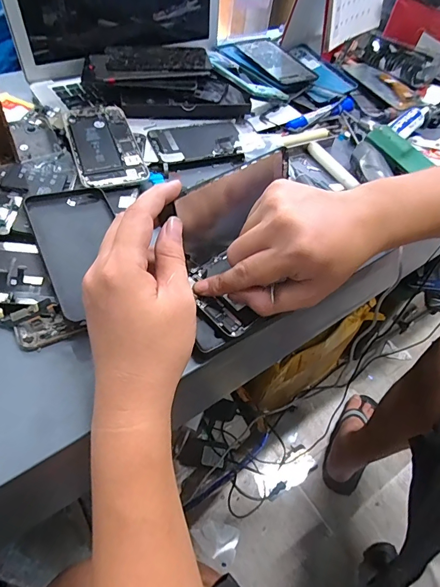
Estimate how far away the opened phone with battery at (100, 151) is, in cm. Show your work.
Edges: (92, 107), (117, 186)
Real size ≈ 9.9 cm
Apparent size = √((117 - 92)² + (186 - 107)²) = 83 px
Focal length ≈ 380 px
Distance from the camera = focal length × real size / apparent size = 380 × 9.9 / 83 = 45.3 cm
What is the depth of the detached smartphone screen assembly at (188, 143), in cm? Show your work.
Edges: (151, 146), (239, 134)
Real size ≈ 11.5 cm
Apparent size = √((239 - 151)² + (146 - 134)²) = 89 px
Distance from the camera = focal length × real size / apparent size = 380 × 11.5 / 89 = 49.1 cm
